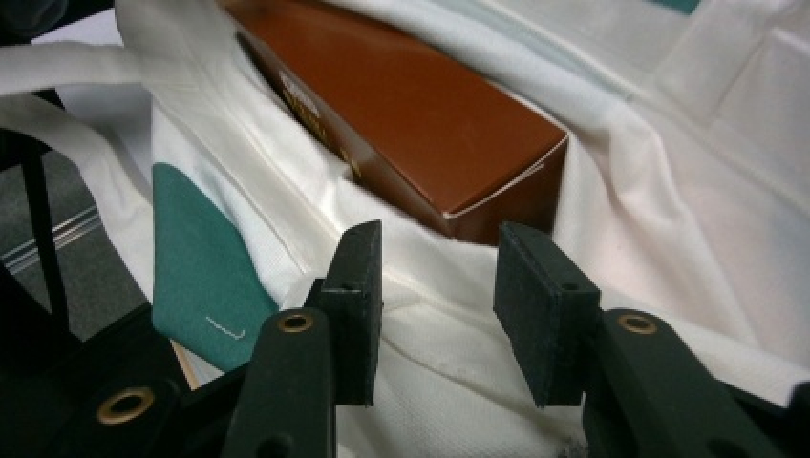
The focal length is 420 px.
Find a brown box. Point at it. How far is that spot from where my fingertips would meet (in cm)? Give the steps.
Where the fingertips would meet: pixel (437, 252), depth ≈ 11.2 cm
Brown box: pixel (446, 147), depth ≈ 14.1 cm
Forward = object depth − fingertip depth = 14.1 − 11.2 = 2.9 cm
Right of the fingertips ≈ 0.5 cm
Down from the fingertips ≈ -3.4 cm
Straight-line distance = √(forward² + right² + down²) = √(2.9² + 0.5² + (-3.4)²) = 4.5 cm
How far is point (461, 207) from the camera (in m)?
0.127
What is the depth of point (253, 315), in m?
0.154
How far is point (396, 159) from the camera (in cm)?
14.1
